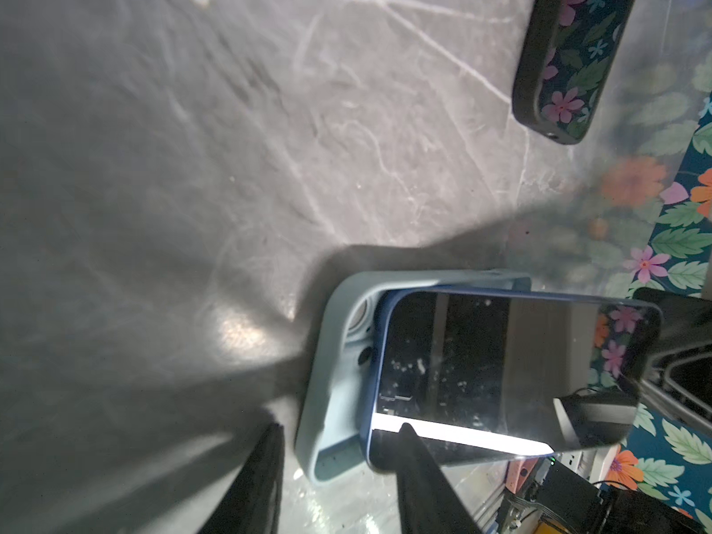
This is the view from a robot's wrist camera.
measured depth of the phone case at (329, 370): 9cm
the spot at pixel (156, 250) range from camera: 6cm
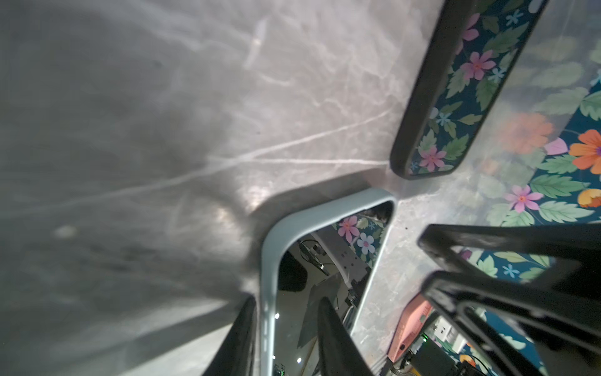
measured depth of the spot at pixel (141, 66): 4cm
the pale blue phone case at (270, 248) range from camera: 8cm
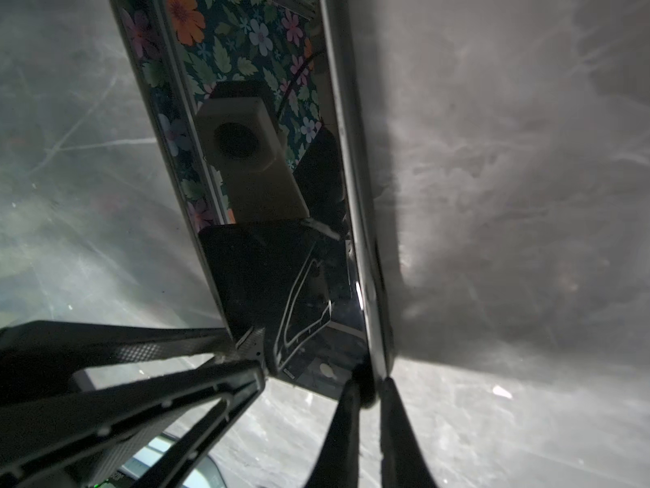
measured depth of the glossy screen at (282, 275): 11cm
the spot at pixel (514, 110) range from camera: 6cm
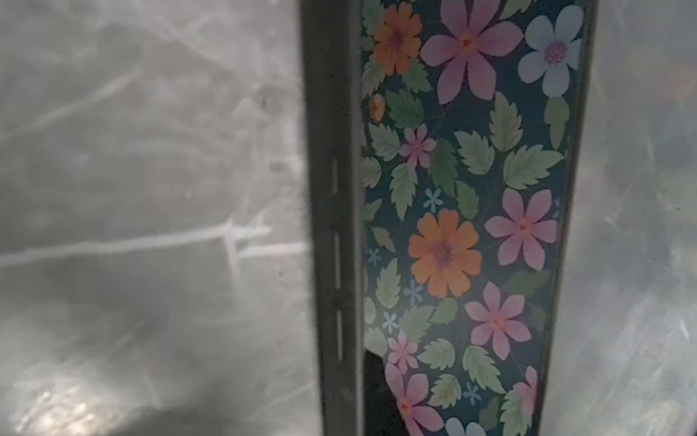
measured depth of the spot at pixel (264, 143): 10cm
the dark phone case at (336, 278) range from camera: 12cm
